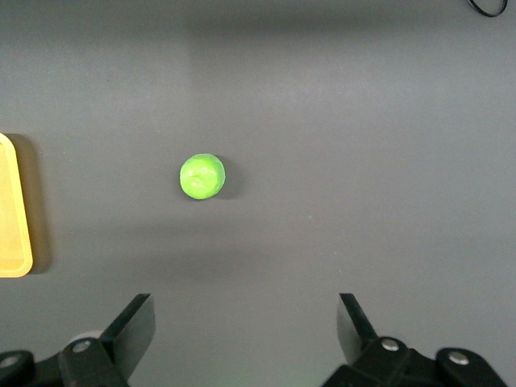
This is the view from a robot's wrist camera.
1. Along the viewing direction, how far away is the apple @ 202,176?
About 0.497 meters.
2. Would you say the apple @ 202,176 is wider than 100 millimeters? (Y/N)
N
